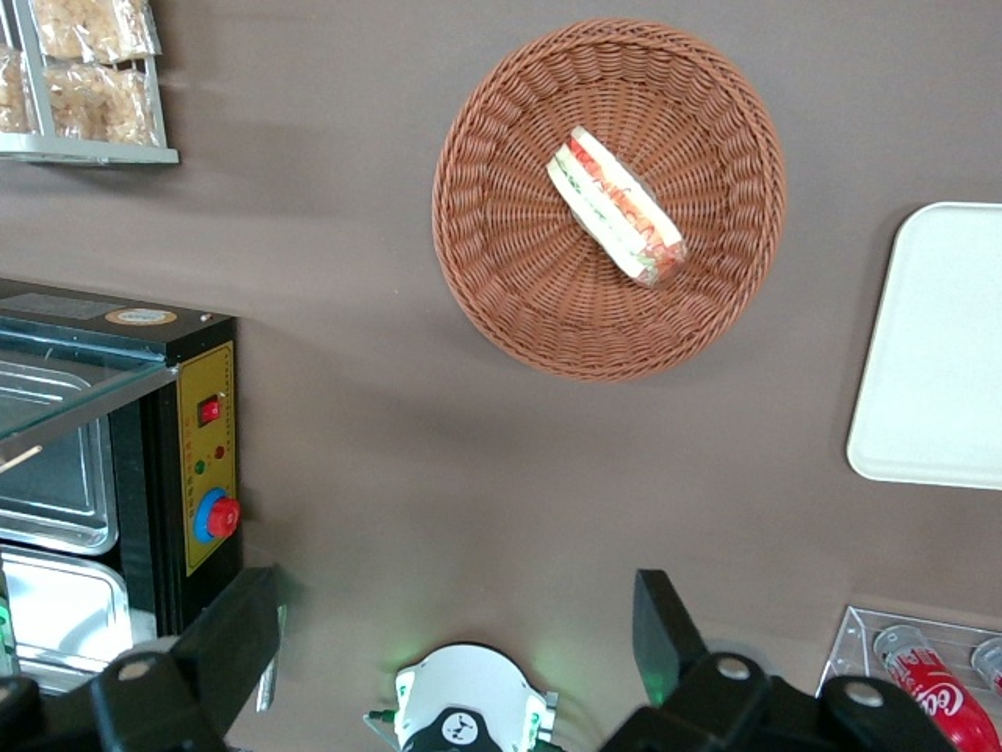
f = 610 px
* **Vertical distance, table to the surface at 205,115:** 0cm
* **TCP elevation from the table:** 46cm
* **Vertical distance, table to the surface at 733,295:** 5cm
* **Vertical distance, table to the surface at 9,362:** 14cm
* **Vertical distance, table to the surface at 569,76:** 2cm
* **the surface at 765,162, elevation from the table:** 6cm
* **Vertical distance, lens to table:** 59cm
